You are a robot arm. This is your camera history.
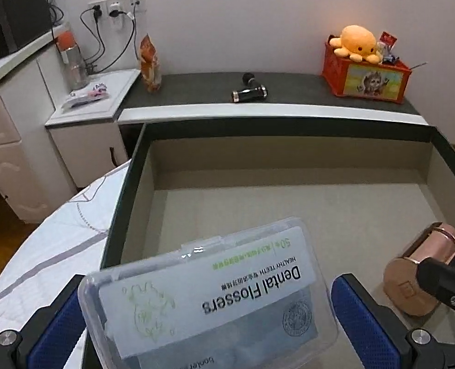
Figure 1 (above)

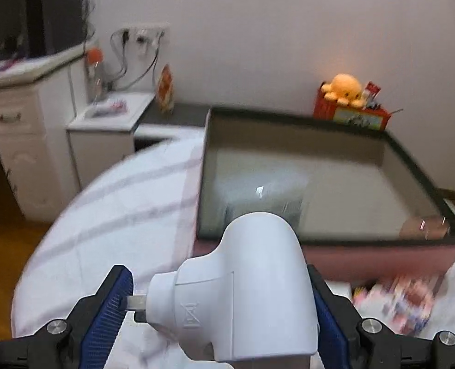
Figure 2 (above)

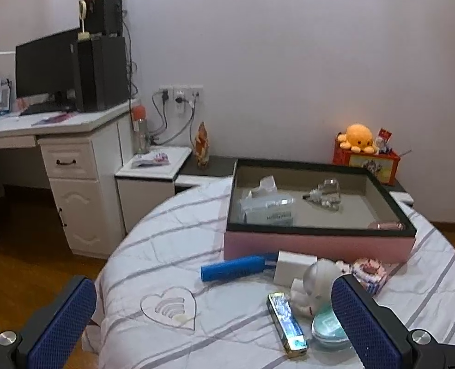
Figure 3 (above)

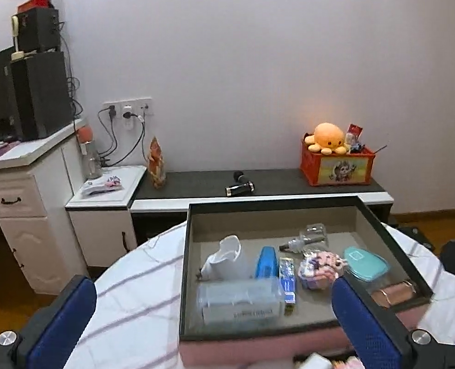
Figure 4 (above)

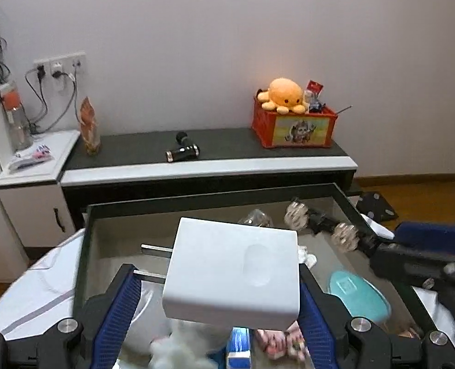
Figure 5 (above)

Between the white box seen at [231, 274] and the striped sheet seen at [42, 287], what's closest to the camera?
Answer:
The white box
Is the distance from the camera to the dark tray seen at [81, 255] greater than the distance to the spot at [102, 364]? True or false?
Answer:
True
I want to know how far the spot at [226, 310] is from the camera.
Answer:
Approx. 8.7 cm
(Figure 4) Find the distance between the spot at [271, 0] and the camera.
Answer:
Approx. 111.3 cm
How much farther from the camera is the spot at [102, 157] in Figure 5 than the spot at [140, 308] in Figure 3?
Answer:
74.4 cm
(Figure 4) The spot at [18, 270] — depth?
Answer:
Approx. 126.7 cm
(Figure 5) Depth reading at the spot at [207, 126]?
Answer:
Approx. 129.6 cm
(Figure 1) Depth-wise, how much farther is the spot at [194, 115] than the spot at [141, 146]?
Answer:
Approx. 69.6 cm
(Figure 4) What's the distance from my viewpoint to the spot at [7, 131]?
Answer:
Approx. 109.8 cm
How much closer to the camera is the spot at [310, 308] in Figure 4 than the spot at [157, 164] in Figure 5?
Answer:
70.4 cm
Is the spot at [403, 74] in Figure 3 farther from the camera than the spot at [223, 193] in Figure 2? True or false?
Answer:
True
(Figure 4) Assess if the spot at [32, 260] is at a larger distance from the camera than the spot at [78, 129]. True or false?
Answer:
False
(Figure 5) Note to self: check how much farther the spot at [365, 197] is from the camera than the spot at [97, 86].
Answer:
Approx. 51.2 cm
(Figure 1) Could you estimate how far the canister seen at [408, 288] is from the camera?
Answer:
Approx. 14.8 cm
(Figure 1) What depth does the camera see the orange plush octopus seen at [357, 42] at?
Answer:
Approx. 85.7 cm
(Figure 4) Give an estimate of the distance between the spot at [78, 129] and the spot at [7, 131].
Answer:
Approx. 41.1 cm
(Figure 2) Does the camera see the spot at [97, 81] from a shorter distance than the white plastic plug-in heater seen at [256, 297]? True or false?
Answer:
False
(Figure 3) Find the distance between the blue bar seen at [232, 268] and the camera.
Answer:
Approx. 33.9 cm
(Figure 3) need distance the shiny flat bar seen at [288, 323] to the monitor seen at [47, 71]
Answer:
Approx. 169.5 cm
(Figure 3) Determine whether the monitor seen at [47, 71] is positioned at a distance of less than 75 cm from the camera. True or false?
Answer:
False
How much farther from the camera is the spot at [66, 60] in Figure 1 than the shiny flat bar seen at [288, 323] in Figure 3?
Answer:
68.4 cm
